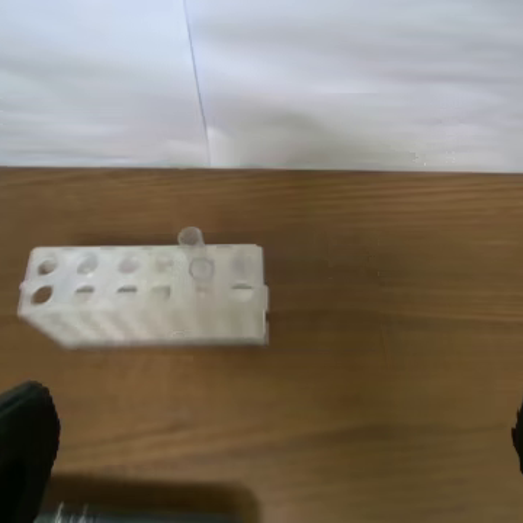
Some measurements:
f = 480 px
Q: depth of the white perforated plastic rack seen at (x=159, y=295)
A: Close to 36.2 centimetres.
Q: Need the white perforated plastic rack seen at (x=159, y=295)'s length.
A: I'd put the white perforated plastic rack seen at (x=159, y=295) at 18.7 centimetres.
